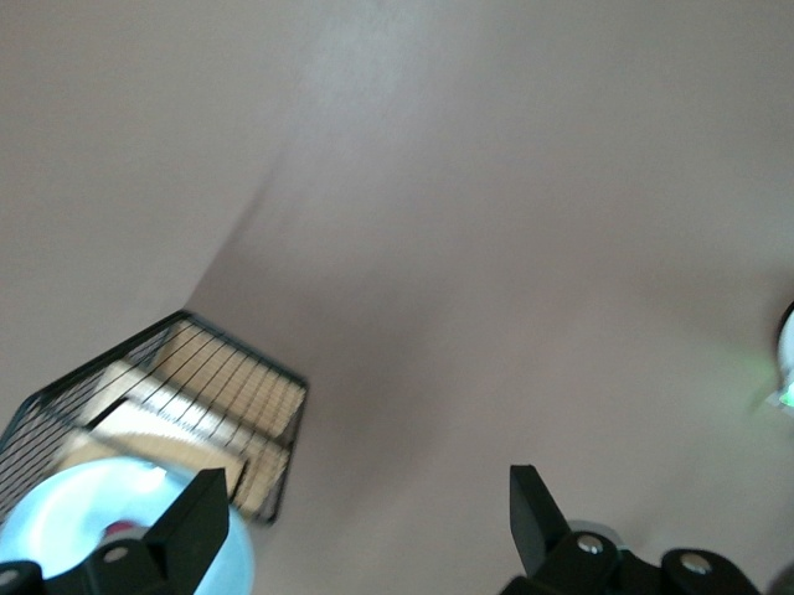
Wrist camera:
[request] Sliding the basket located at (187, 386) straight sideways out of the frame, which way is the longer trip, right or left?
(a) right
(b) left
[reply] a
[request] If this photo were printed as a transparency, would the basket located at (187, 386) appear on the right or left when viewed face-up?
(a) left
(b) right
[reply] a
